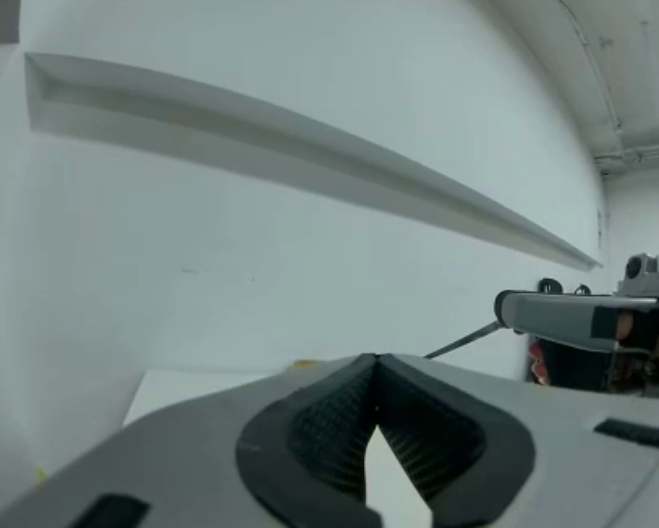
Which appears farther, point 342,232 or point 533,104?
point 533,104

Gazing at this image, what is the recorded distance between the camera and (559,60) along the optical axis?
1.116 metres

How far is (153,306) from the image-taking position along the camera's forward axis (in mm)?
614

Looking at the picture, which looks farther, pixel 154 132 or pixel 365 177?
pixel 365 177

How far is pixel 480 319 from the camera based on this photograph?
1157mm

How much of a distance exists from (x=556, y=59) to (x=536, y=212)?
1.655m

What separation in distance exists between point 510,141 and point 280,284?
4.405 ft

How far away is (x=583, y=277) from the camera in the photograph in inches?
85.04

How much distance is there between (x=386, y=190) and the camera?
2.862 ft

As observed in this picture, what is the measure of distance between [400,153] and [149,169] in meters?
0.735

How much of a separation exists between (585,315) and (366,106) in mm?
746

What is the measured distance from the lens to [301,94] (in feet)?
1.842

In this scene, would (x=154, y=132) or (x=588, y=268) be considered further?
(x=588, y=268)

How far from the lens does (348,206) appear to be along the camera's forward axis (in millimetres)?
816

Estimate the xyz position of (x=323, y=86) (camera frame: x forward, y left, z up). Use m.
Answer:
(0.580, 0.034, 0.488)

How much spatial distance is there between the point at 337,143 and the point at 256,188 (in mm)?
283

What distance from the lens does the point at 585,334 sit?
92 millimetres

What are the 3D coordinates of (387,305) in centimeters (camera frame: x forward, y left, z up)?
(90.2, -21.6, -15.9)

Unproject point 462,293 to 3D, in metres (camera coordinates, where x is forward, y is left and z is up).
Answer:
(1.079, -0.639, -0.159)

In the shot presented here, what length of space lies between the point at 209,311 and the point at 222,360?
0.487ft

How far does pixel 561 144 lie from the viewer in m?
1.374

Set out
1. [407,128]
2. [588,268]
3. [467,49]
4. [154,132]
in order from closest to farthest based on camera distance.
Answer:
[154,132] → [407,128] → [467,49] → [588,268]

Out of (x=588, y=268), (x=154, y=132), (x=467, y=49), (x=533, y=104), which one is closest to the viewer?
(x=154, y=132)
